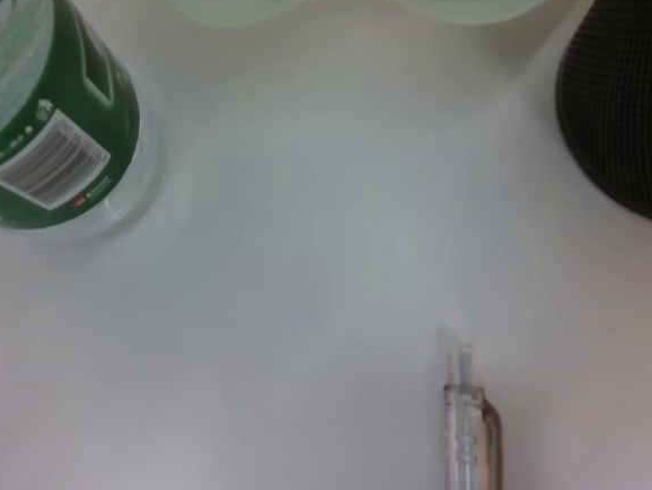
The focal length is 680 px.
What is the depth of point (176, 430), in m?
0.20
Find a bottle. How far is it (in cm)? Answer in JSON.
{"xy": [26, 95], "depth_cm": 13.8}
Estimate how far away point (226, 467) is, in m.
0.20
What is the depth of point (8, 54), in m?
0.13
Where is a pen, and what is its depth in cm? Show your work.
Pixel: (468, 422)
Edges: (443, 418), (498, 415)
Apparent size = √((498 - 443)² + (418 - 415)²) = 55 px
Real size ≈ 1.5 cm
Depth = focal length × real size / apparent size = 680 × 1.5 / 55 = 18.5 cm
